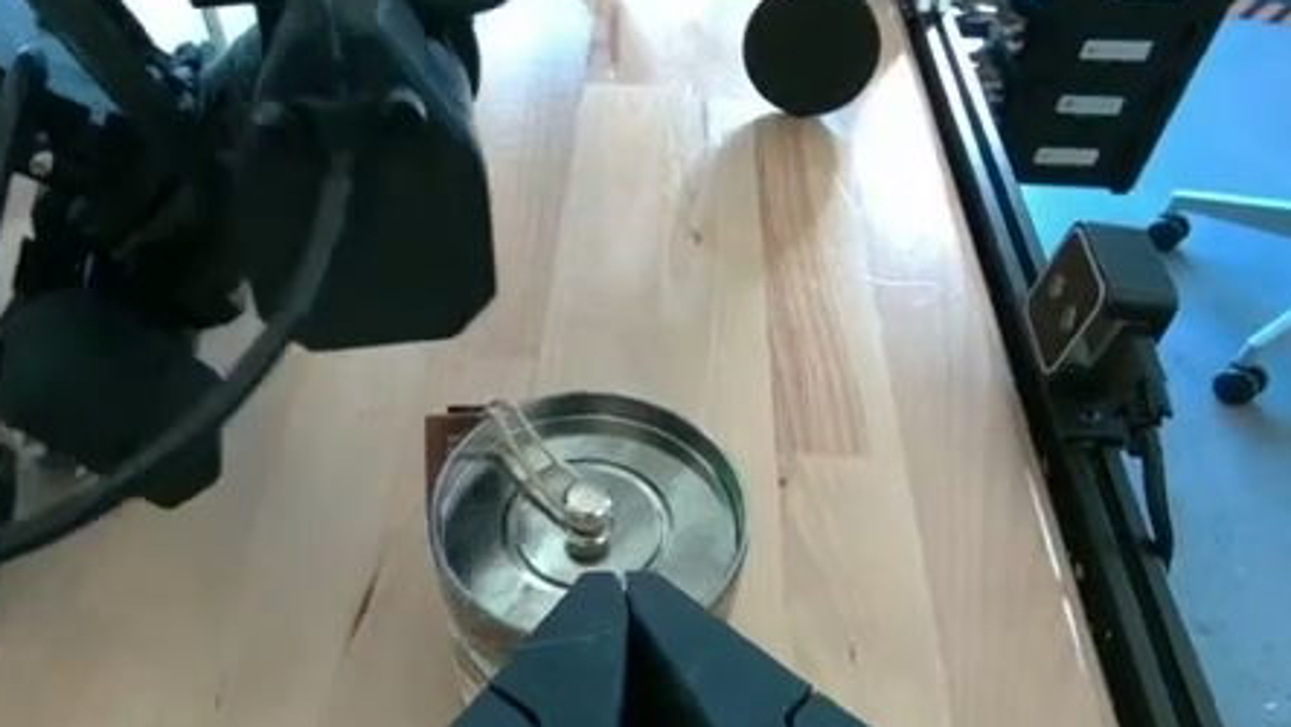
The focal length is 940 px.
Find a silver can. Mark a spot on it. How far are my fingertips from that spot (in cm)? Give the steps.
Where the fingertips would meet: pixel (613, 612), depth ≈ 11.0 cm
Silver can: pixel (585, 487), depth ≈ 22.9 cm
Forward = object depth − fingertip depth = 22.9 − 11.0 = 11.9 cm
Right of the fingertips ≈ 0.4 cm
Down from the fingertips ≈ -1.0 cm
Total distance = √(forward² + right² + down²) = √(11.9² + 0.4² + (-1.0)²) = 11.9 cm
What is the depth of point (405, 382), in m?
0.380
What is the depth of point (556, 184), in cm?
47.1
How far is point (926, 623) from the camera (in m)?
0.302
